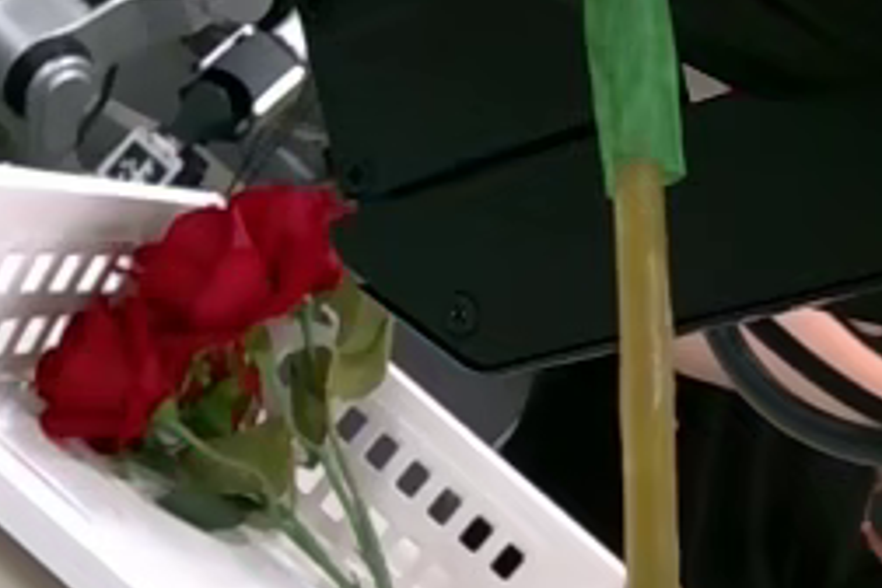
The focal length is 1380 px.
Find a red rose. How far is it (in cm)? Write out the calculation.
Pixel: (106, 379)
Opposite edges: (57, 439), (153, 319)
Size in the image = sqrt((153 - 57)**2 + (439 - 319)**2) = 154 px
Physical size ~ 7.7 cm
Distance from the camera = focal length * physical size / size in the image = 1380 * 7.7 / 154 = 69.0 cm
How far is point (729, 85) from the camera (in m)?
0.113
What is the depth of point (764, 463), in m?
1.216
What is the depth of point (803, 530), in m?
1.273
